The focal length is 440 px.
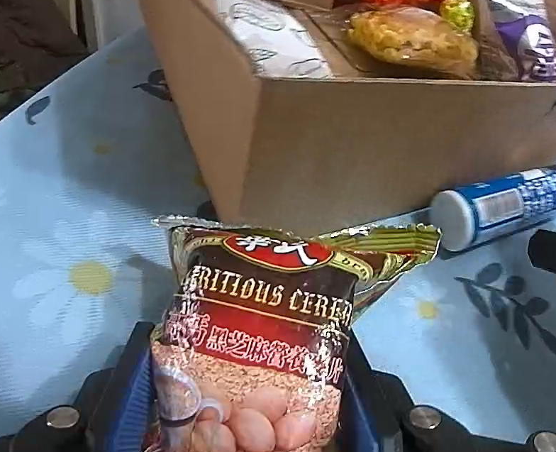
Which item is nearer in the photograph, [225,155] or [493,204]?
[225,155]

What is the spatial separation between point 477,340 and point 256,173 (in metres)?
0.12

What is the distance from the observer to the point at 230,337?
9.4 centimetres

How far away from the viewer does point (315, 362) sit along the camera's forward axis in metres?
0.09

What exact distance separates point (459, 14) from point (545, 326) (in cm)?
22.3

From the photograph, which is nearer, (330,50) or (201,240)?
(201,240)

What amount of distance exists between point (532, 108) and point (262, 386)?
0.15 metres

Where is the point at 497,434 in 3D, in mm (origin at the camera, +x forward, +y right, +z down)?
(142, 88, 81)

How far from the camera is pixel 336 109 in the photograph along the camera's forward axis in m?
0.12

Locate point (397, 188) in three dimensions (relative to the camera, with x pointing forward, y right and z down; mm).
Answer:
(173, 49, -15)

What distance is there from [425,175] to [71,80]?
0.19 m

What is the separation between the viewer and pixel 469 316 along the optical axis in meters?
0.17

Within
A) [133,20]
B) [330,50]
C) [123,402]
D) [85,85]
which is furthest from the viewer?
[133,20]

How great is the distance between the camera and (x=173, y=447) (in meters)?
0.09

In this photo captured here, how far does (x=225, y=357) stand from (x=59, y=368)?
0.229ft

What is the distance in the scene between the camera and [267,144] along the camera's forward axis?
0.13 m

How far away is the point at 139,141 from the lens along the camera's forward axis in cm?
19.6

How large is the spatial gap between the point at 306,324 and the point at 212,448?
0.114 feet

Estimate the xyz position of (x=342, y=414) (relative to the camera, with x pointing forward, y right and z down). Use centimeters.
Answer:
(9.1, 1.5, 4.2)

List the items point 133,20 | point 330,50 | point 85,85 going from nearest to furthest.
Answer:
point 85,85 < point 330,50 < point 133,20

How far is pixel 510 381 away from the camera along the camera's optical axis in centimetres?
15.7

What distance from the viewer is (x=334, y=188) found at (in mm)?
157

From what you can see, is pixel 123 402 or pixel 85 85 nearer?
pixel 123 402
